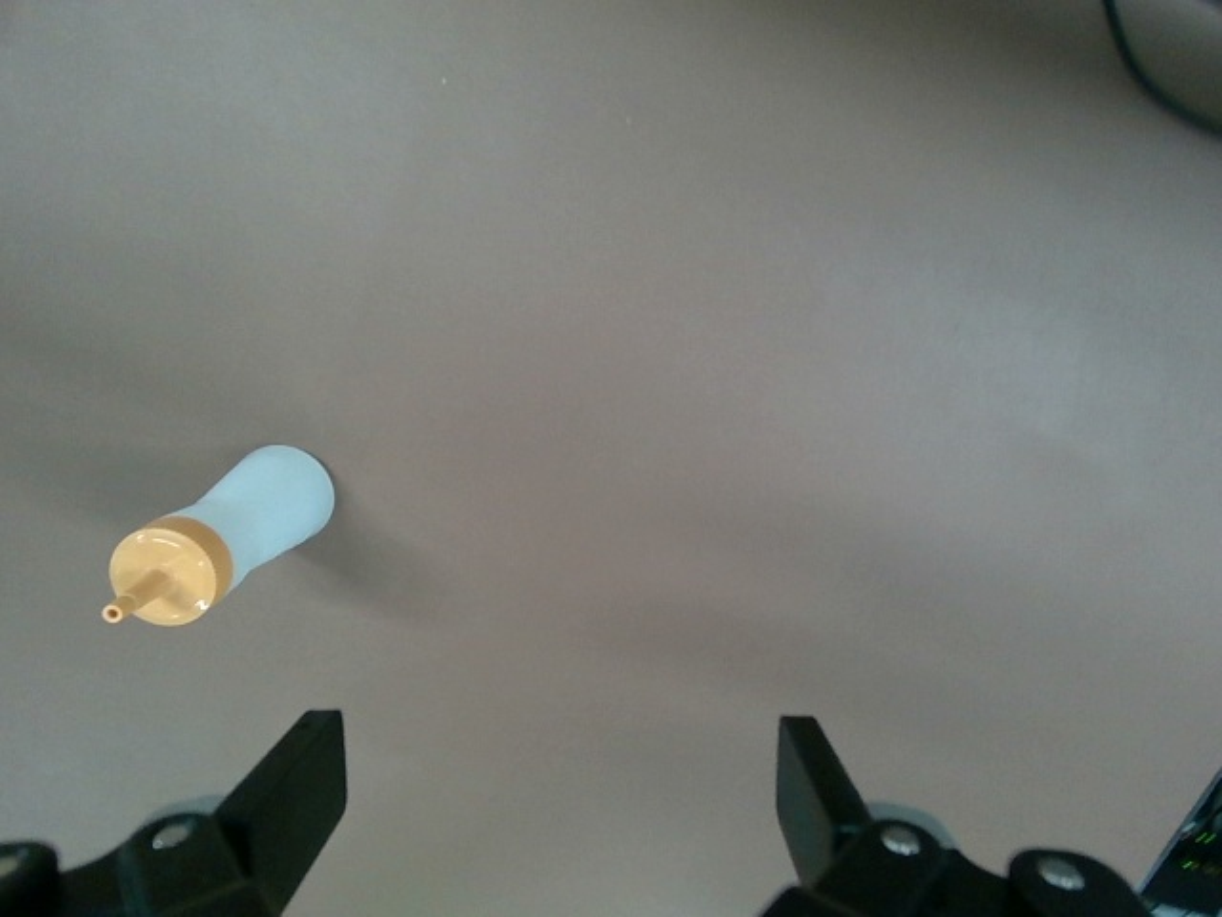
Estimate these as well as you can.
- object width the bottle: 4.9 centimetres
